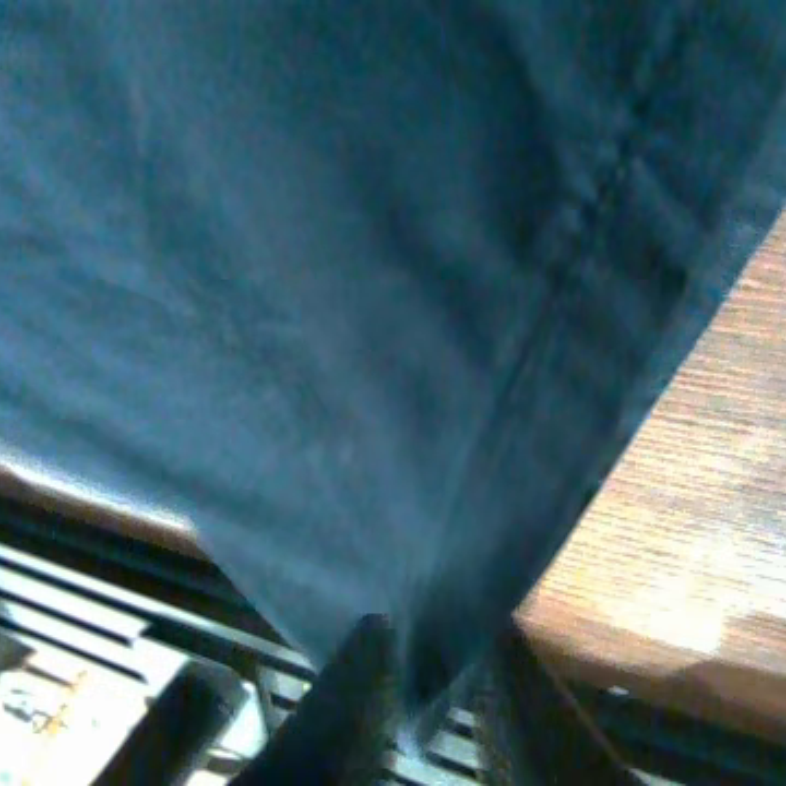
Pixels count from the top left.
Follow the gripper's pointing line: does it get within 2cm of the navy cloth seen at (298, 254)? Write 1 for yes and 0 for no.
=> 0
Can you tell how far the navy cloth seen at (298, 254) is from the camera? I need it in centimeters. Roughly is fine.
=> 15
